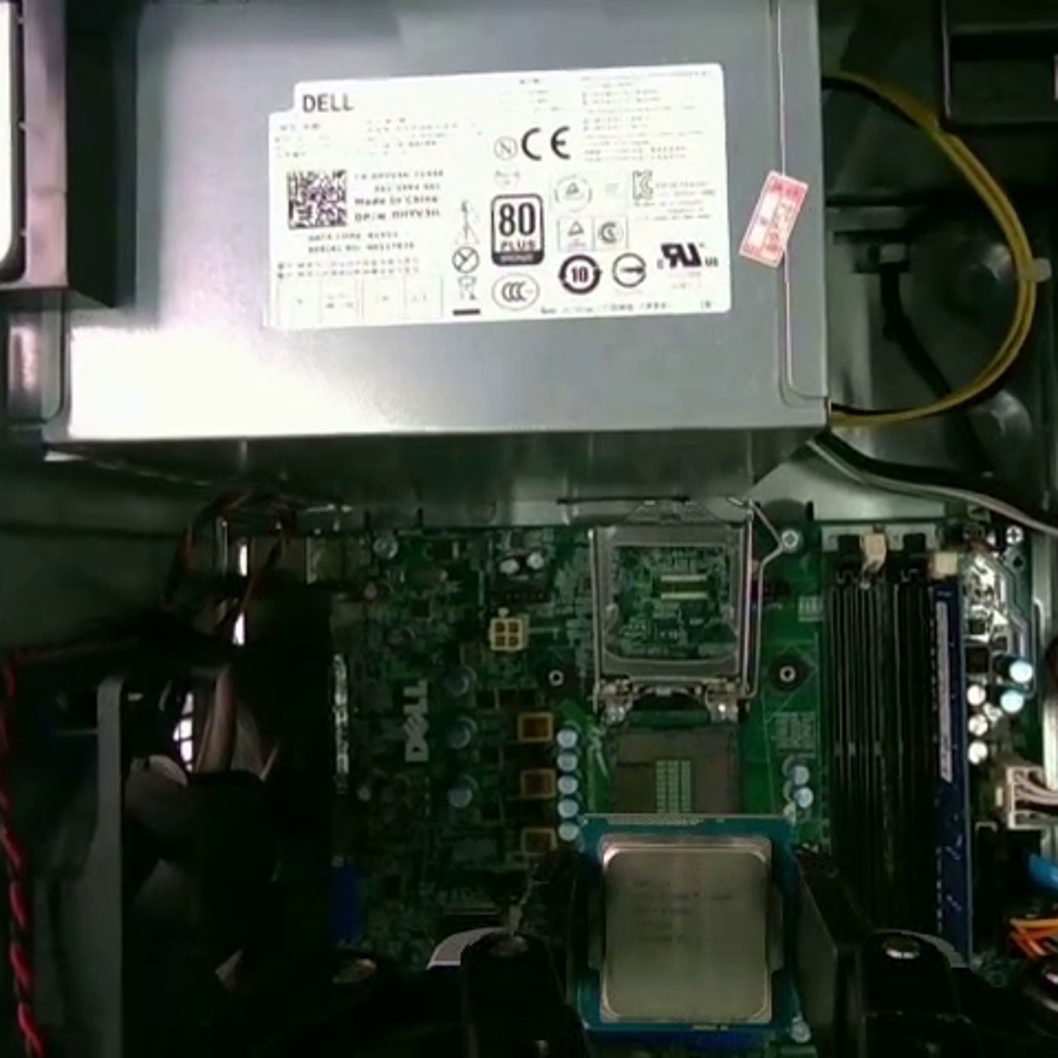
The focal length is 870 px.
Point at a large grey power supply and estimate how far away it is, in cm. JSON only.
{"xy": [439, 333], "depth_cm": 14.6}
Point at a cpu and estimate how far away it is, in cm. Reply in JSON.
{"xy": [686, 926], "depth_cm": 14.9}
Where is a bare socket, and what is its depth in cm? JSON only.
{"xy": [673, 774], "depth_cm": 28.1}
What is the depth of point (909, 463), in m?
0.292
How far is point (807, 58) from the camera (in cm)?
14.5
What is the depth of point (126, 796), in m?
0.145
